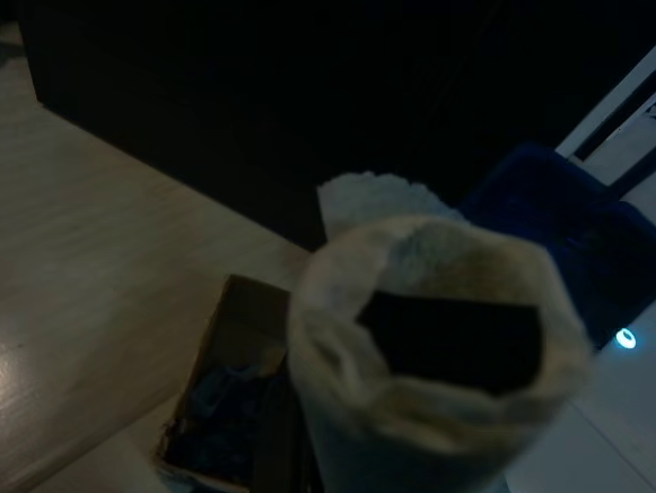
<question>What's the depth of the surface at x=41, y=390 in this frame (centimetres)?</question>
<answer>69.5 cm</answer>
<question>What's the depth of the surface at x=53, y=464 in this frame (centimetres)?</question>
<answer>64.0 cm</answer>
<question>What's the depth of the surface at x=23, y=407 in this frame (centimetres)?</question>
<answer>67.6 cm</answer>
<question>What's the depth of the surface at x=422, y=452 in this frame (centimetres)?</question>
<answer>6.8 cm</answer>
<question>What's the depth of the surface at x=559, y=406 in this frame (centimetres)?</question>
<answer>6.6 cm</answer>
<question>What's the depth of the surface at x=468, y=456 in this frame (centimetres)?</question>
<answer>6.8 cm</answer>
